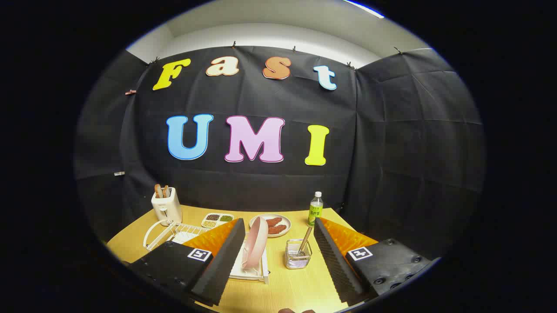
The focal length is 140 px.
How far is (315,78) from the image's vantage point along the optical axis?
854mm

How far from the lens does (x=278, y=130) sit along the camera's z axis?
0.835 m

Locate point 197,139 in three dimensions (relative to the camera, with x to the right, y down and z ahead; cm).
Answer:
(-49.6, -15.3, 71.9)

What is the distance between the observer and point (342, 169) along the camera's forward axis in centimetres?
98.1

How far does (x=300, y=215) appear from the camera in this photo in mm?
719

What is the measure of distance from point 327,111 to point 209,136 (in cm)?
79.0

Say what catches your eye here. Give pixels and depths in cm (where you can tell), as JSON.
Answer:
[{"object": "desk", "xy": [300, 291]}, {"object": "clear basket", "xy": [297, 254]}, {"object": "toaster", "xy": [166, 204], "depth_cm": 44.0}, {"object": "pink plate", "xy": [256, 242]}, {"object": "snack tray", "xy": [217, 220], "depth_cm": 59.6}, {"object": "bottle", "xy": [316, 210], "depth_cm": 57.1}]

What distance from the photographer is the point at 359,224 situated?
863 mm

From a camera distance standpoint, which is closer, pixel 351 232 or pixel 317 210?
pixel 351 232

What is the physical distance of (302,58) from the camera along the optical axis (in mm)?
811

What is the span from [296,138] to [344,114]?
45.5 cm

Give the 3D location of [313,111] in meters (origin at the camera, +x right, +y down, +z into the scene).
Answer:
(0.208, -0.384, 0.878)

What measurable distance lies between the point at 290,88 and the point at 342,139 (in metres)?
0.549

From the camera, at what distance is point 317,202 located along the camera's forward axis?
583 millimetres

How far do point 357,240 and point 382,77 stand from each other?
1256 millimetres

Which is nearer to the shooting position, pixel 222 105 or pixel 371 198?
pixel 222 105

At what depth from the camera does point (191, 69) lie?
0.622 meters

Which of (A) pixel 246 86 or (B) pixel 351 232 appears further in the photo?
(A) pixel 246 86
